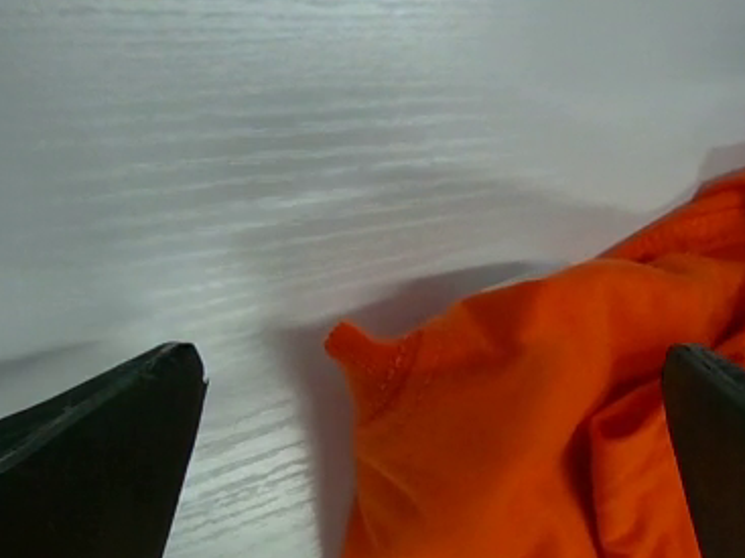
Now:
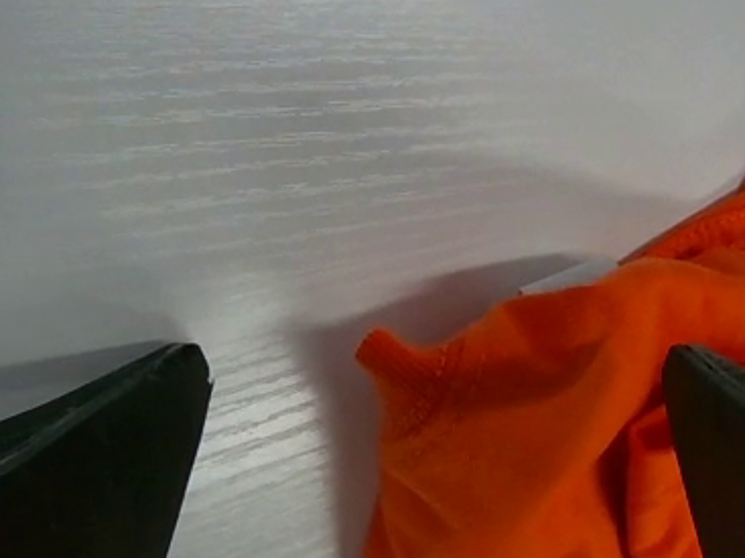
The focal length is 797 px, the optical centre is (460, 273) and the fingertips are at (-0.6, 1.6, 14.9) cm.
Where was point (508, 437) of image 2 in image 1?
[468, 421]
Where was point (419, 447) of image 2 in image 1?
[384, 430]
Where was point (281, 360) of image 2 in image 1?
[256, 357]
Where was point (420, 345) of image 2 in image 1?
[382, 336]
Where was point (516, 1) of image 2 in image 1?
[469, 31]
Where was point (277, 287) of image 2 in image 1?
[252, 291]
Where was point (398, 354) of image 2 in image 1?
[362, 344]
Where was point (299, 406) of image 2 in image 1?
[278, 403]
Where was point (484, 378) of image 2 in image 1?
[443, 366]
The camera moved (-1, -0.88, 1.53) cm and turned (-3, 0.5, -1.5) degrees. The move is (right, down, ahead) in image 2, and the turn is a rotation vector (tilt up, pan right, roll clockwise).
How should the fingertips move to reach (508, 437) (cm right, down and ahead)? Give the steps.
Same point in image 1: (468, 421)
Lens distortion: small
Without the rotation = (468, 421) rotated by (3, -0.5, 1.5) degrees = (458, 378)
Disparity in y = 378 - 437 = -59 px
Pixels from centre = 378 - 273 = 105 px
Depth = (focal length * move down - pixels from centre * move ahead) / disparity = (797 * (-0.88) - 105 * 1.53) / (-59) = (-701.36 - 160.65) / (-59) = -862.01 / (-59) = 14.6 cm
Right of the camera = (x - centre x) * depth / focal length = (508 - 460) * 14.6 / 797 = 0.9 cm
Down from the camera = (y - centre y) * depth / focal length = (437 - 273) * 14.6 / 797 = 3.0 cm
Offset = (right, down, depth) - fingertips = (0.9, 3.0, 14.6) - (-0.6, 1.6, 14.9) = (1.5, 1.4, -0.3) cm
Between the fingers? yes
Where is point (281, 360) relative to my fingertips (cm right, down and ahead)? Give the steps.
Same point in image 1: (256, 357)
Lens distortion: small
Without the rotation = (256, 357) rotated by (3, -0.5, 1.5) degrees = (248, 310)
Disparity in y = 310 - 360 = -50 px
Pixels from centre = 310 - 273 = 37 px
Depth = (focal length * move down - pixels from centre * move ahead) / disparity = (797 * (-0.88) - 37 * 1.53) / (-50) = (-701.36 - 56.61) / (-50) = -757.97 / (-50) = 15.2 cm
Right of the camera = (x - centre x) * depth / focal length = (281 - 460) * 15.2 / 797 = -3.4 cm
Down from the camera = (y - centre y) * depth / focal length = (360 - 273) * 15.2 / 797 = 1.7 cm
Offset = (right, down, depth) - fingertips = (-3.4, 1.7, 15.2) - (-0.6, 1.6, 14.9) = (-2.8, 0.1, 0.3) cm
Between the fingers? maybe
